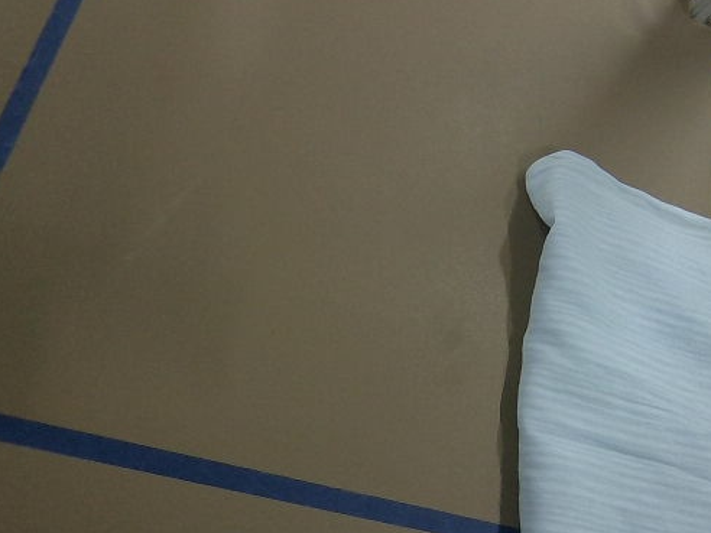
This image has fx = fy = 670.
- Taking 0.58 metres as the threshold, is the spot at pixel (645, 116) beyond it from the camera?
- no
